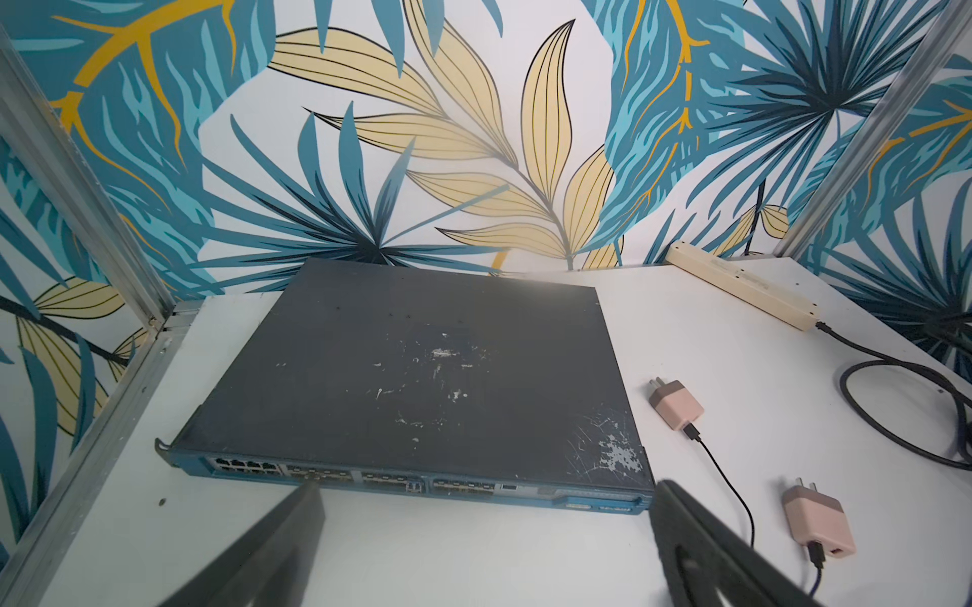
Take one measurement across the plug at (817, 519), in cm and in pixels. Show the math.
Physical size ≈ 5.6 cm
Edge pixels: (790, 531), (842, 509)
Size in the image = sqrt((842 - 790)^2 + (531 - 509)^2) = 56 px
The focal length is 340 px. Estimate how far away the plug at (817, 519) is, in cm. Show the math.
Distance from the camera = focal length * physical size / size in the image = 340 * 5.6 / 56 = 34.0 cm
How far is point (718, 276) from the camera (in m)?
0.623
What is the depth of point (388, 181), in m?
0.477
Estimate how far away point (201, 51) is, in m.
0.351
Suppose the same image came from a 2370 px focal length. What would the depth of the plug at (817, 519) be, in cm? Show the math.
Distance from the camera = focal length * physical size / size in the image = 2370 * 5.6 / 56 = 237.0 cm
